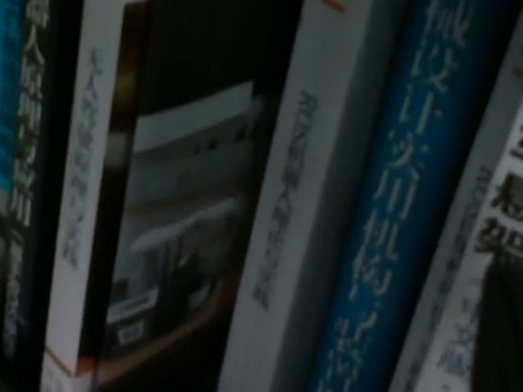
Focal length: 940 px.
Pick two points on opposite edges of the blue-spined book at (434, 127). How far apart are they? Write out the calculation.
Actual size ≈ 1.9 cm
Edges: (382, 112), (471, 139)
Size in the image = √((471 - 382)² + (139 - 112)²) = 93 px
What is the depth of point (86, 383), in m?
0.238
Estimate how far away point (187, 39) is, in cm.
19.3
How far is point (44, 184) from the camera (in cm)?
23.0
